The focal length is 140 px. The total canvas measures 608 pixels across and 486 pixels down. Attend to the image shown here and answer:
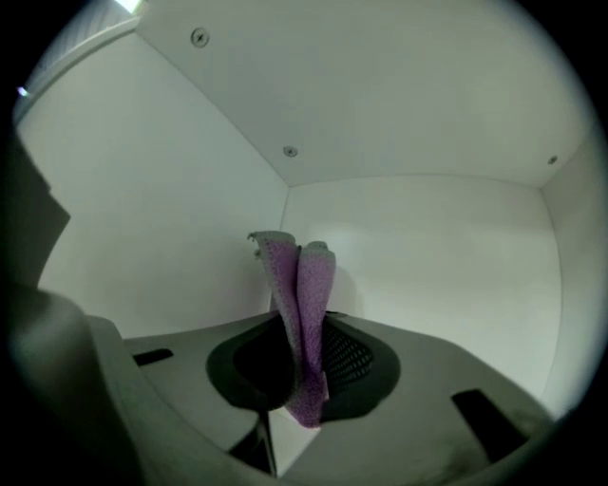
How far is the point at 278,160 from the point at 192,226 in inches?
4.80

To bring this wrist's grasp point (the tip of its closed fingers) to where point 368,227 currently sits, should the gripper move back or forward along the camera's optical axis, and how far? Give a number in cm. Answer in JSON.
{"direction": "forward", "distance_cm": 3.4}

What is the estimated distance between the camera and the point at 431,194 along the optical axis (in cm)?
11.8

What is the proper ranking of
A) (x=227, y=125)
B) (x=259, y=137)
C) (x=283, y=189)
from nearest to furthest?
(x=227, y=125)
(x=259, y=137)
(x=283, y=189)

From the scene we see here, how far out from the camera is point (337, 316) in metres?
0.092

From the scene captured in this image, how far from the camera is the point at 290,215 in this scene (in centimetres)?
18.9

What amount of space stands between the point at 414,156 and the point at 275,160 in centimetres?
15.5

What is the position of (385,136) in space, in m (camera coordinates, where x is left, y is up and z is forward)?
(-0.074, 0.096, 0.103)

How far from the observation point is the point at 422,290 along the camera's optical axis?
0.339 feet

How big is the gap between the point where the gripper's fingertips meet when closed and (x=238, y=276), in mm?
64

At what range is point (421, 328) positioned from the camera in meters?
0.094

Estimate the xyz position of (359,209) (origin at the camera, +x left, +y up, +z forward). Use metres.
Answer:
(-0.061, 0.035, 0.150)

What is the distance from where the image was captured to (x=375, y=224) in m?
0.138

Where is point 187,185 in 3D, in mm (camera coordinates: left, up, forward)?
(85, 41, 84)

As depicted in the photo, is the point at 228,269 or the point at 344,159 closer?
the point at 228,269

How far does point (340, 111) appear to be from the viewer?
0.092 m

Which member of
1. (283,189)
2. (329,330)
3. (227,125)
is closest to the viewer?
(329,330)

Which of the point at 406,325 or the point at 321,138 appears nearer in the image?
the point at 406,325

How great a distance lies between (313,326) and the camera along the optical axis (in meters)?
0.085

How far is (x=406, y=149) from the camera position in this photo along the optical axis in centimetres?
10.9

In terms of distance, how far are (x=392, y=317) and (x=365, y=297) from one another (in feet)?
0.104

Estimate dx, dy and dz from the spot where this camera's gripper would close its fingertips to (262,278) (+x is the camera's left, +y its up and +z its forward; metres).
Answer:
(0.042, 0.009, 0.054)

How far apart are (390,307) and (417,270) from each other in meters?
0.042

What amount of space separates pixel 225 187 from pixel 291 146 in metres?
0.080

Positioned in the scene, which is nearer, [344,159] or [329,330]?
[329,330]

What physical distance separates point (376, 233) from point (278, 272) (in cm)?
10.4

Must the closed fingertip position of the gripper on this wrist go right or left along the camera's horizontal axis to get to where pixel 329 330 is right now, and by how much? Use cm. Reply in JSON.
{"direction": "right", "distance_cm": 2.3}
